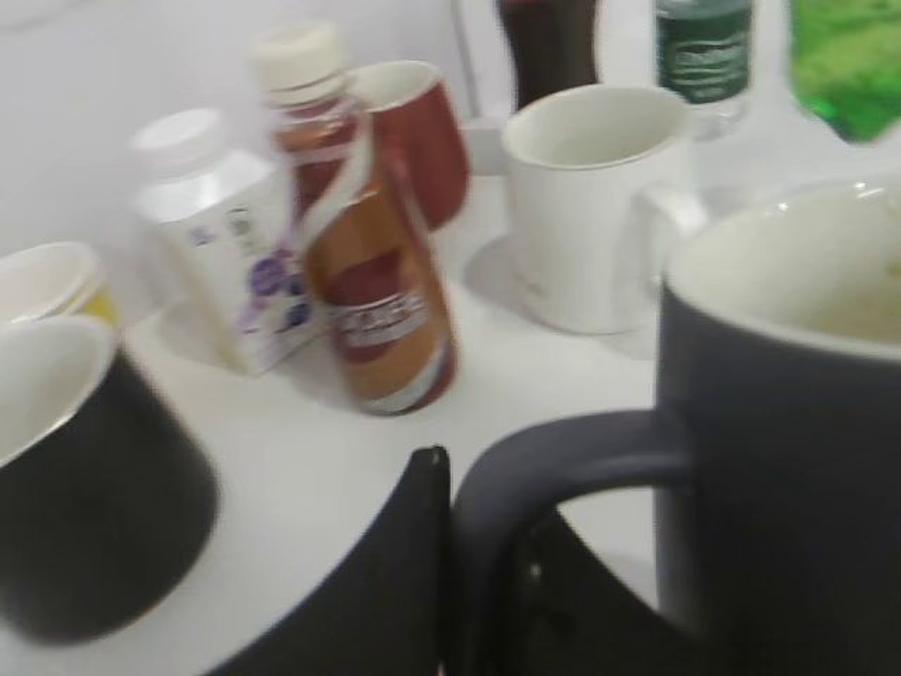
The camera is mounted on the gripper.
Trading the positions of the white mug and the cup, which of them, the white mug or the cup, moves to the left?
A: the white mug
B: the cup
A
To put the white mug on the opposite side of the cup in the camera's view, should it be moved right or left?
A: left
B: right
A
